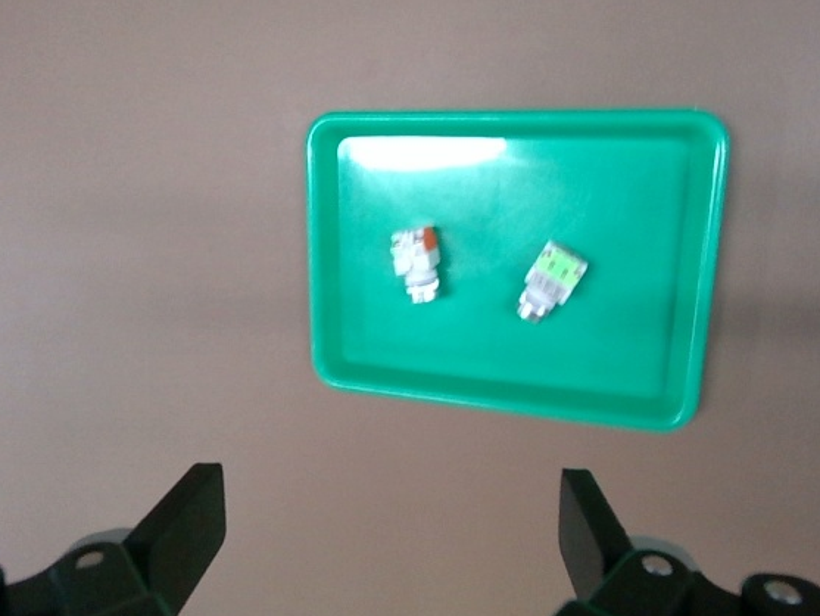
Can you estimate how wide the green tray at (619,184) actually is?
Approximately 13.2 inches.
